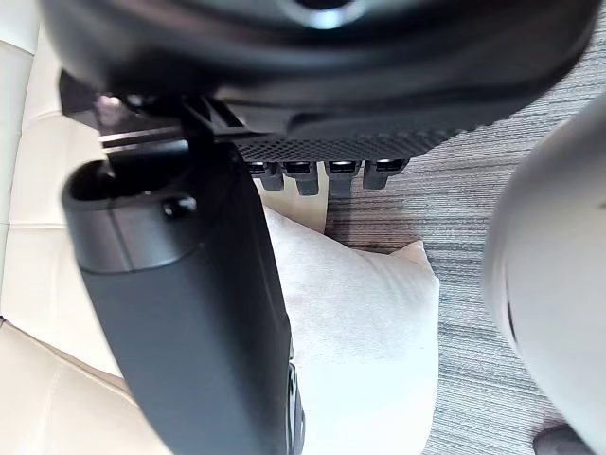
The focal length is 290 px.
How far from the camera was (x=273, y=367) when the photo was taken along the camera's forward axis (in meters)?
0.066

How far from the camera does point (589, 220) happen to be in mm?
85

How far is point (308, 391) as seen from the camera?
0.313 meters

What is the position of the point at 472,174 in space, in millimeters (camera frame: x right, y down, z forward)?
(332, -117, 584)

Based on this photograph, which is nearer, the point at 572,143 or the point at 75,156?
the point at 572,143

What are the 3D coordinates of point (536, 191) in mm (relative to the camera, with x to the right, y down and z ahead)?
(81, -15, 102)

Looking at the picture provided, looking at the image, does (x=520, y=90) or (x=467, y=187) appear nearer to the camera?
(x=520, y=90)

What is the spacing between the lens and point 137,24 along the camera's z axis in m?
0.037

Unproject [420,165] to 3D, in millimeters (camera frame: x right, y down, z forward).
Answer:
(246, -147, 630)

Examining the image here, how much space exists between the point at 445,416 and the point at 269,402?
0.683 meters

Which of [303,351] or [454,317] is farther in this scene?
[454,317]

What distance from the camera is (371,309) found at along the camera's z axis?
0.364 metres

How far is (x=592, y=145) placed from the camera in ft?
0.284

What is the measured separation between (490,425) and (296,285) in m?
0.531

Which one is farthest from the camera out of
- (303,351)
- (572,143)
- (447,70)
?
(303,351)

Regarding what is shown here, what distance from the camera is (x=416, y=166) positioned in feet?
2.084

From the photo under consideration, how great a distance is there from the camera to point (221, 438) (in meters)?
0.061

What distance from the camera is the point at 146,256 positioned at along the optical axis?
42 millimetres

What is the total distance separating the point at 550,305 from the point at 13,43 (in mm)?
1174

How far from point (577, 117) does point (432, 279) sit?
0.490m

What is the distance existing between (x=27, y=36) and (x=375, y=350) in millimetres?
1112

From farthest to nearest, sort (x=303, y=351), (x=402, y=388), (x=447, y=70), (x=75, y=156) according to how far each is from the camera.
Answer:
(x=75, y=156) → (x=402, y=388) → (x=303, y=351) → (x=447, y=70)

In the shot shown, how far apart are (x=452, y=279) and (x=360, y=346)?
337 mm
